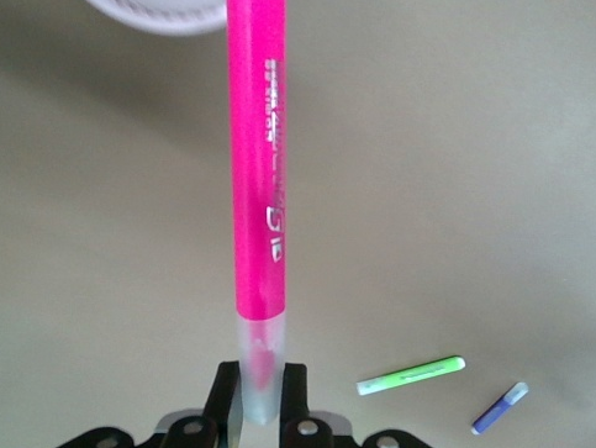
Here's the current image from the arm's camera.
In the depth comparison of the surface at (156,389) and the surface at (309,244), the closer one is the surface at (309,244).
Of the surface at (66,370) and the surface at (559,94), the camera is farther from the surface at (66,370).
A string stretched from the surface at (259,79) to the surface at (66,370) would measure 47.6 cm.
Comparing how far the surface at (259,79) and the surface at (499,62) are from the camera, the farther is the surface at (499,62).
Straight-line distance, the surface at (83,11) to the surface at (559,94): 31.7 cm.
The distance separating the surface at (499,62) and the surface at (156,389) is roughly 47.4 cm.
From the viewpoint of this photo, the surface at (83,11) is 25.7 cm away.
